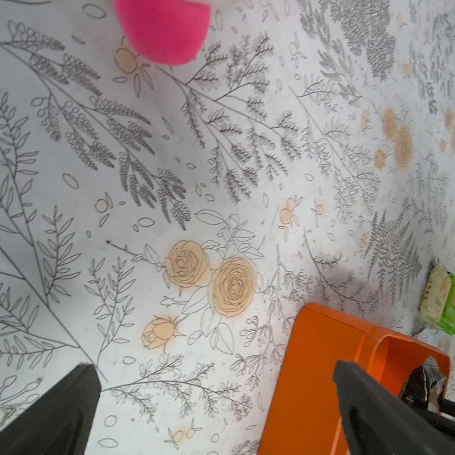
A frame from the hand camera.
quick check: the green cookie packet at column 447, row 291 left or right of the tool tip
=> right
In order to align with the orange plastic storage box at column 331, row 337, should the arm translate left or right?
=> right
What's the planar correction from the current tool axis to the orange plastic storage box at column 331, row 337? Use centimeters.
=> 9 right, 6 down
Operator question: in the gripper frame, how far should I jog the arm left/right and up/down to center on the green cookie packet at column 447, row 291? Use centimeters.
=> 35 right, 15 down
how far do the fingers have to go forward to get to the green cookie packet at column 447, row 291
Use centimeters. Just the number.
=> 23
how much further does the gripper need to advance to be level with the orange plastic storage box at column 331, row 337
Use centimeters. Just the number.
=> 7
